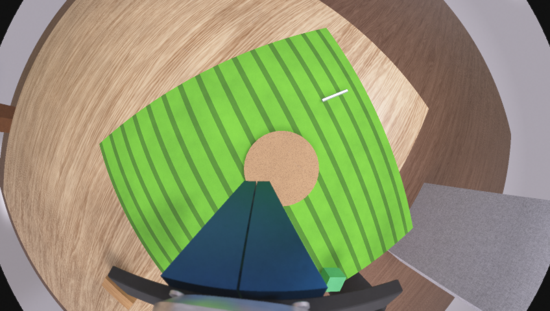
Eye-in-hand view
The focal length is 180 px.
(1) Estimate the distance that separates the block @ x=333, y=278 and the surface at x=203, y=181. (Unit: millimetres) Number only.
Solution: 223
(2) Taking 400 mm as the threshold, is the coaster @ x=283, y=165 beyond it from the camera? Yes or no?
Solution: no
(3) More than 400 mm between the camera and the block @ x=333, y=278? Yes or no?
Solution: no
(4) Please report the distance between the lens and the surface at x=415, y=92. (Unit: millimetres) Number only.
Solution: 259
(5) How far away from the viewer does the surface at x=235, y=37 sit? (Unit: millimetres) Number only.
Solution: 224
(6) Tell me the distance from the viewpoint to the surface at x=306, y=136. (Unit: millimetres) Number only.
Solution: 233
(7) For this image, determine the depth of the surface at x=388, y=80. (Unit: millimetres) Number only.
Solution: 251
